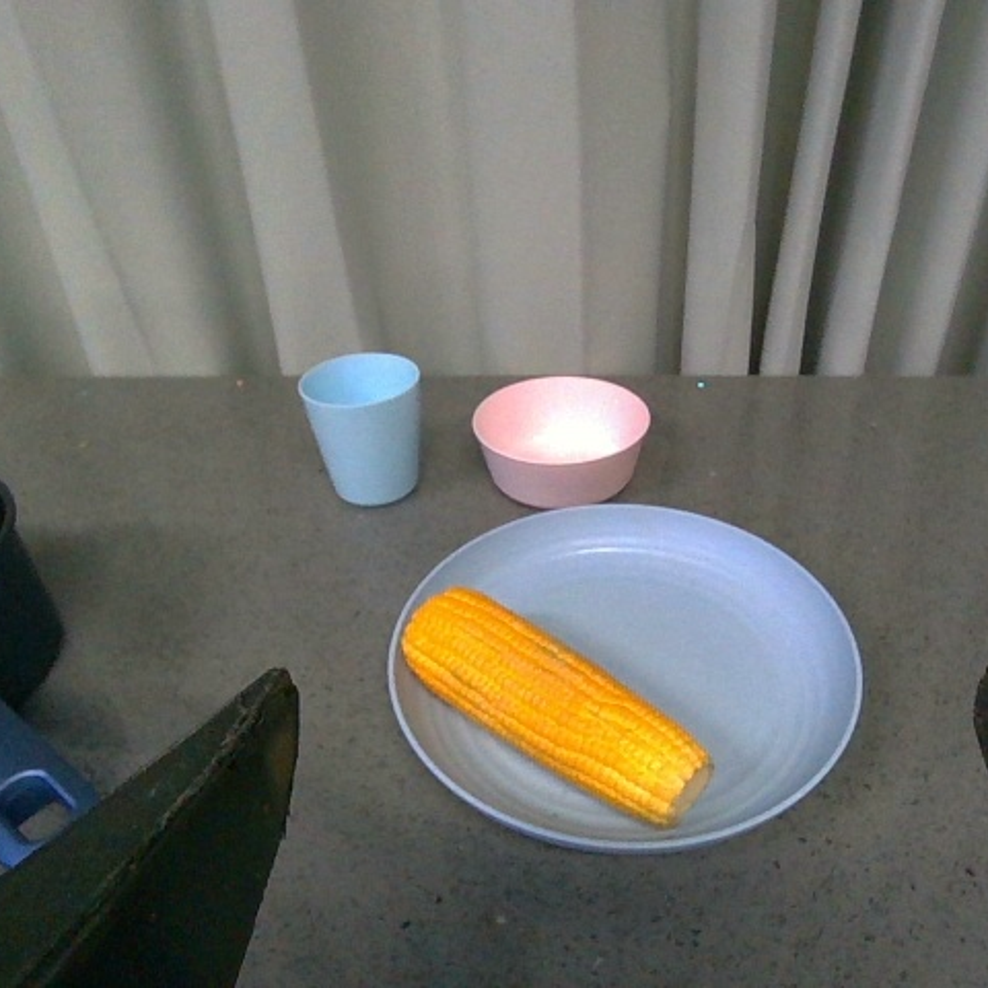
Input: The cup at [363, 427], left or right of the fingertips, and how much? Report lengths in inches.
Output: left: 5.4 in
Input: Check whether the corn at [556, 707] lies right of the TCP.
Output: no
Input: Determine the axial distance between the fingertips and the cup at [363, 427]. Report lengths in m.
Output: 0.394 m
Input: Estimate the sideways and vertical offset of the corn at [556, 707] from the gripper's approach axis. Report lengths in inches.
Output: left: 0.5 in, down: 7.2 in
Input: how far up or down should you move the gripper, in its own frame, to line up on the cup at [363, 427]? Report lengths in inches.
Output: down: 5.8 in
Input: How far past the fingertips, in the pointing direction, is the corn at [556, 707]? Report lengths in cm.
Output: 18.7 cm
